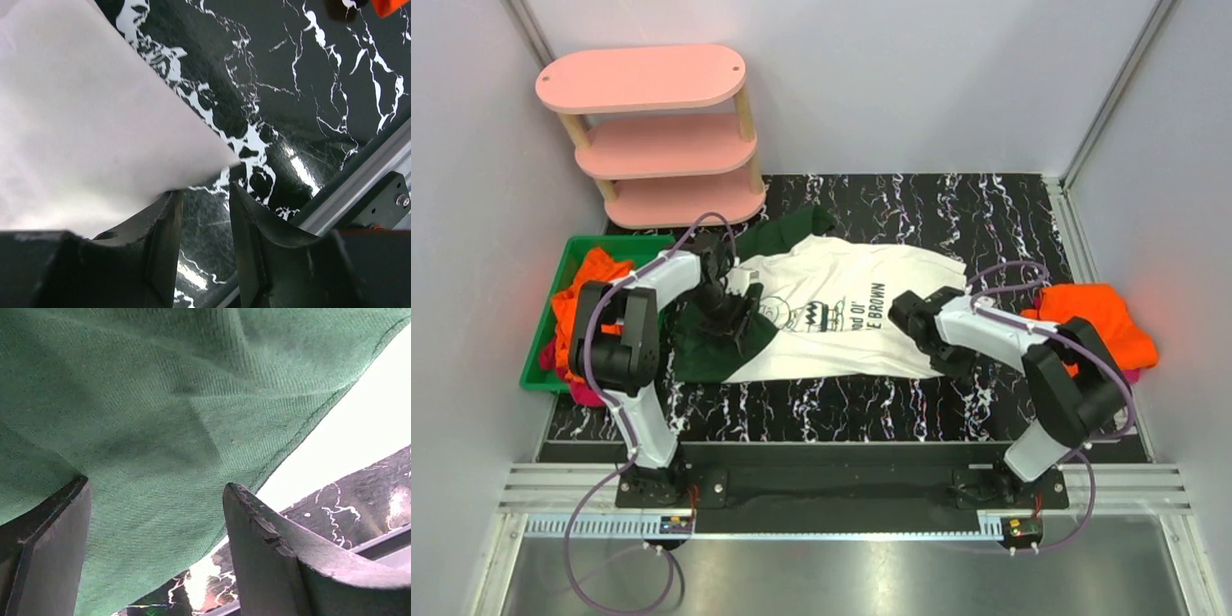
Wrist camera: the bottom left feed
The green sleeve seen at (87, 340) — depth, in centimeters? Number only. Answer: 9.6
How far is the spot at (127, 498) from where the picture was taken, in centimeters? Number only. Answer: 14.5
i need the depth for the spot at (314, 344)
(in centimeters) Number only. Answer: 11.0
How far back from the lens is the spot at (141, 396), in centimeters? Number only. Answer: 11.5
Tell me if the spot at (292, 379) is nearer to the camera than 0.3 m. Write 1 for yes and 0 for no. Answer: 1
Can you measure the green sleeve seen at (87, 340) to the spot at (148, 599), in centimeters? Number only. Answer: 19.5
